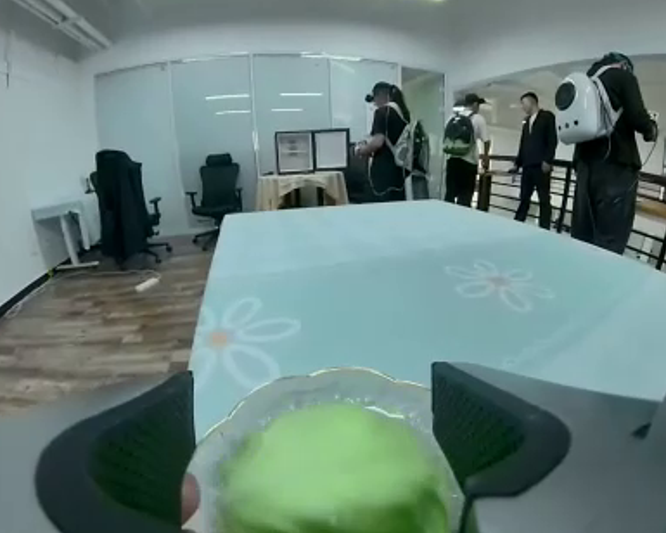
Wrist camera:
**Question:** Estimate the extra distance from the camera to point 156,303 compared with point 535,250.
**Answer:** 1.16 m

**Question:** From the camera, how far is point 144,137?
**Answer:** 2.63 m

**Question:** what is distance between point 144,137 and point 497,166
**Answer:** 5.00 m

**Question:** distance from camera to point 134,362?
**Answer:** 1.09 m

**Question:** How far are point 134,362 and point 130,63 from each other?
**Answer:** 3.65 m

